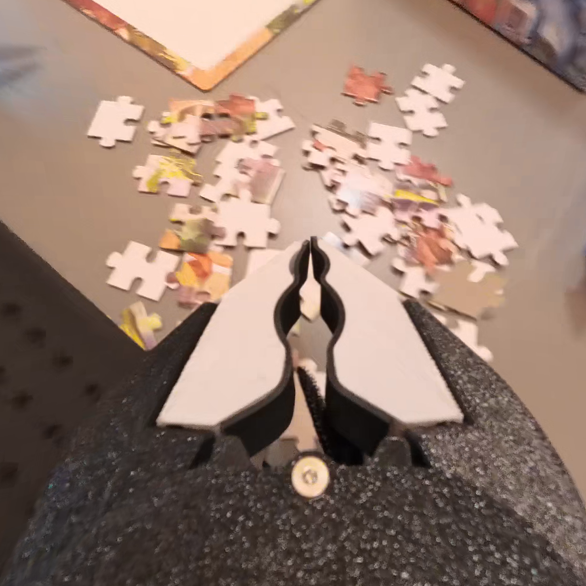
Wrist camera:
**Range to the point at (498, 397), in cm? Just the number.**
6.7

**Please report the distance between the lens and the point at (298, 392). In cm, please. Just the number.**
19.1

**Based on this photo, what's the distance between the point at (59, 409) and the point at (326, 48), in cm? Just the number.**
32.6

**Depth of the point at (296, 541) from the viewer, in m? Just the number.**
0.047

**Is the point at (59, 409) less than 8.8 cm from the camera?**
no

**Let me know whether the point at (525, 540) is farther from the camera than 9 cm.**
no

